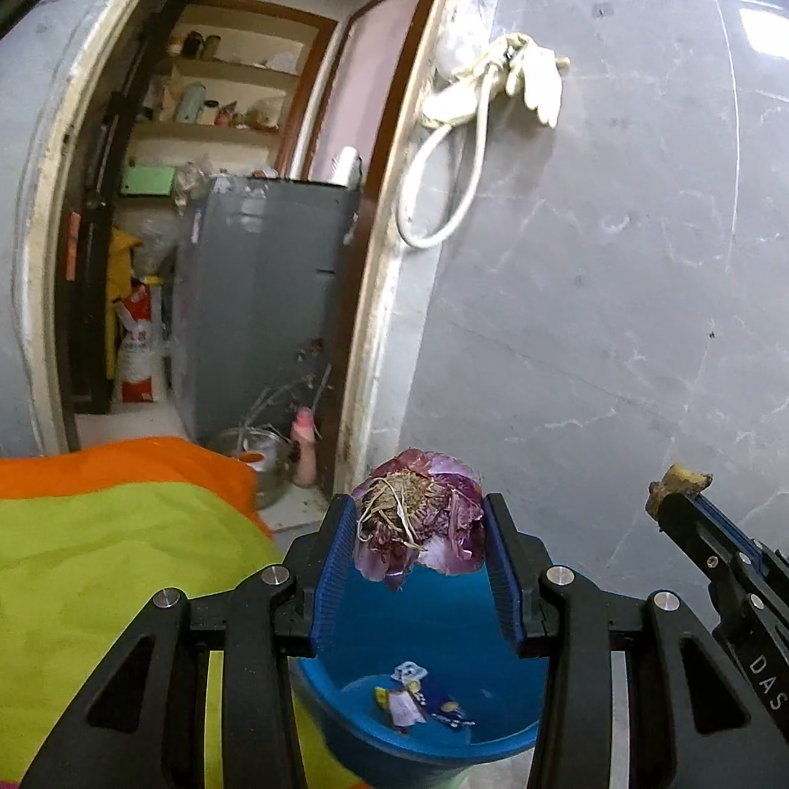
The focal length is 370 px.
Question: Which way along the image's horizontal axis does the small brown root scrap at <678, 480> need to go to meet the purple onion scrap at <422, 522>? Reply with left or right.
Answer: left

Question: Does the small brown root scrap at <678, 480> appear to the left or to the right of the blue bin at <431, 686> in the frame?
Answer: right

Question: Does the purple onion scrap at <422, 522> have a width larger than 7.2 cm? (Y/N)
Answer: N.

